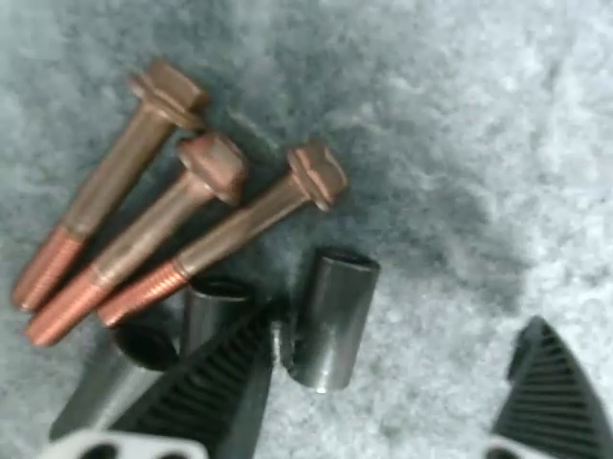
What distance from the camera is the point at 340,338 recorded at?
0.369 ft

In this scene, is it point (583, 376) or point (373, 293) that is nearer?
point (583, 376)

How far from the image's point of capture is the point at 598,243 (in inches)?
4.75

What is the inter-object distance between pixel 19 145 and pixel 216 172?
0.06 meters

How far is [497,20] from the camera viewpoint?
0.365ft

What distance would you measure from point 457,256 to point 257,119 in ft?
0.22

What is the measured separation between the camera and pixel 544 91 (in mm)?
114

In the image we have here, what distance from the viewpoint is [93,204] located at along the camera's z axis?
109 mm

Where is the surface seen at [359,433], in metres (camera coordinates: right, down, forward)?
(0.012, 0.060, 0.127)

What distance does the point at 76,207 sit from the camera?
110 mm

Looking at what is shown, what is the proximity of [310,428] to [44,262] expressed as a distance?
86 mm

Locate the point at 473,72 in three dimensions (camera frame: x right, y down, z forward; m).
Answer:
(0.040, -0.041, 0.113)

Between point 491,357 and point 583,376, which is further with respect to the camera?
point 491,357

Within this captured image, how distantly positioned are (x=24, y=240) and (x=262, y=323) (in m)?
0.07

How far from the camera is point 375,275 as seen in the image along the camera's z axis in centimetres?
11.4

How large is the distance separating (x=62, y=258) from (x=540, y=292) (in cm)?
12.9

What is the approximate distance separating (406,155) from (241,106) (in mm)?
45

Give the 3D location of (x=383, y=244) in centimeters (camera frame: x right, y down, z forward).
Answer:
(1.8, 0.4, 11.9)

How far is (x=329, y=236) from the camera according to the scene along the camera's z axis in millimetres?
119

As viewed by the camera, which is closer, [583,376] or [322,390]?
[583,376]

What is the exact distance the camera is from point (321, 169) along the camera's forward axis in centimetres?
10.5
